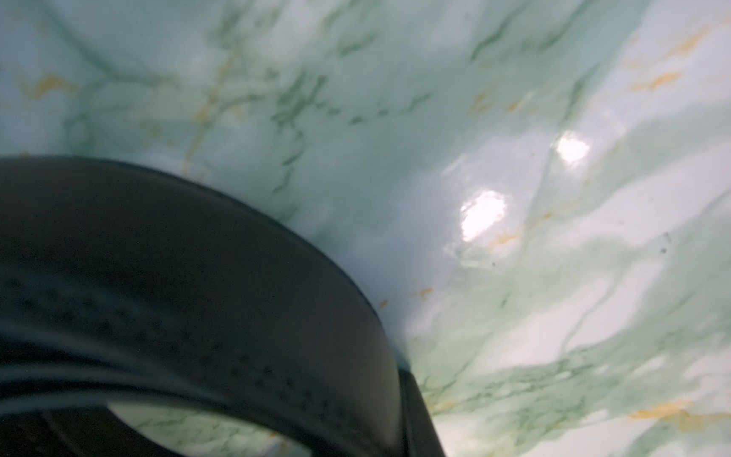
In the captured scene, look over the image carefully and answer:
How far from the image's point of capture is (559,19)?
5.2cm

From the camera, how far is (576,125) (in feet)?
0.196

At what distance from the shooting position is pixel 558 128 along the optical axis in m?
0.060

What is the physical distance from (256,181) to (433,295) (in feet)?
0.179

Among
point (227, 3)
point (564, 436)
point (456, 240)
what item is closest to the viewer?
point (227, 3)

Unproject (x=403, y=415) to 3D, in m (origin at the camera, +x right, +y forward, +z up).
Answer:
(0.010, 0.074, -0.046)

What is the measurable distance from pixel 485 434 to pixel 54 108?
0.158 metres

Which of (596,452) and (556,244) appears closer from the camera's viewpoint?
(556,244)

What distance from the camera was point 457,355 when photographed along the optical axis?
91 millimetres

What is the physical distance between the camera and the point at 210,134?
0.203 feet

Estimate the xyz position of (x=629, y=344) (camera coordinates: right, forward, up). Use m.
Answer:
(0.084, 0.088, -0.035)

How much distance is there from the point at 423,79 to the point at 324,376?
0.191ft

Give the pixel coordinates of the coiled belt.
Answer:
(169, 266)

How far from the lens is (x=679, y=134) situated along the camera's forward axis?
6.0cm

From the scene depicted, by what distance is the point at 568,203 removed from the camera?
0.068 meters

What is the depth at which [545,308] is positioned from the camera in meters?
0.082

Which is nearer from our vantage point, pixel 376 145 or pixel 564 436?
pixel 376 145

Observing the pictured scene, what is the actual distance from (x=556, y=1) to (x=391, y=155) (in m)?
0.039
